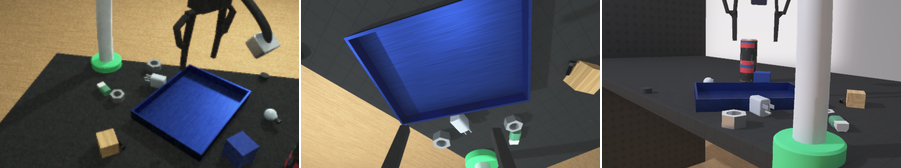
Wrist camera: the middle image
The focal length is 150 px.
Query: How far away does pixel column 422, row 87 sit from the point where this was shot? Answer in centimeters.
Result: 27.4
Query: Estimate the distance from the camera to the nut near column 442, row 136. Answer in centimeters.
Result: 33.1
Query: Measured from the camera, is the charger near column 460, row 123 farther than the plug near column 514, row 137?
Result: nope
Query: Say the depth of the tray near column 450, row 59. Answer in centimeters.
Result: 24.3
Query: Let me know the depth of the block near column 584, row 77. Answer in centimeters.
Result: 22.9
